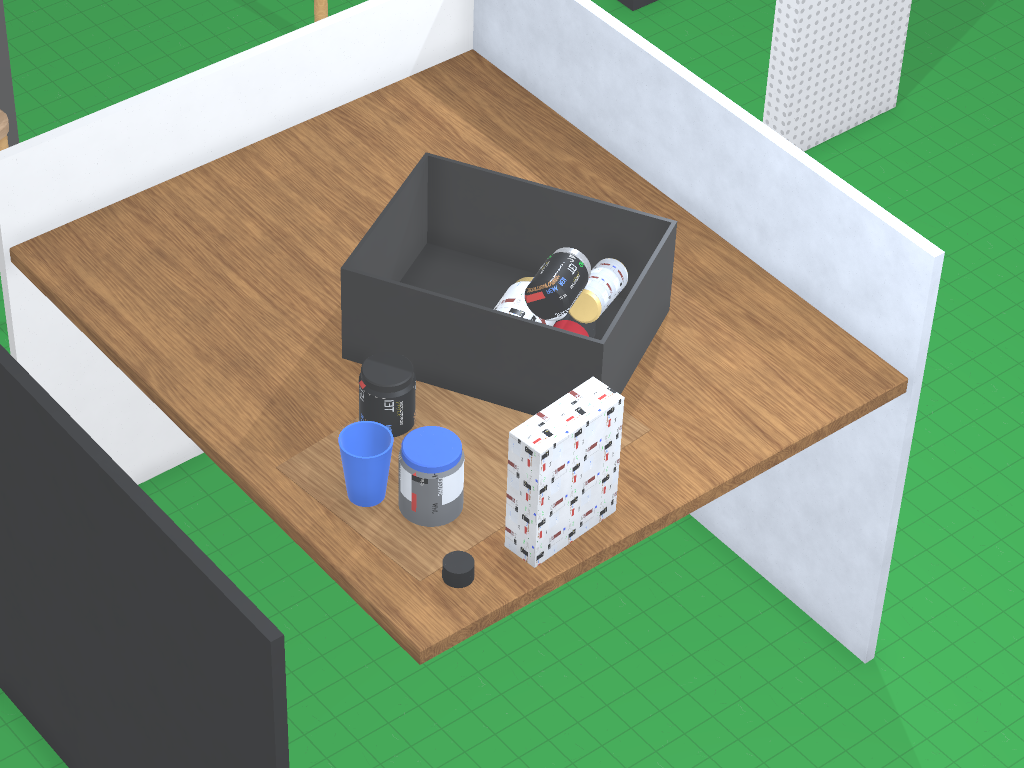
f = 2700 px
The distance between the lens and the can at 600,290 is 389 centimetres.
The distance from the camera to the surface at 889,654 minus the distance to the box at 563,471 comes out to 80 centimetres.
Relative to the camera, the jar at 431,476 sits at a depth of 363 centimetres.
The surface at 515,490 appears at a camera distance of 358 centimetres.
The range from the camera to the surface at 561,254 is 385 centimetres.
The distance separating the surface at 857,302 and the box at 563,471 is roughly 65 centimetres.
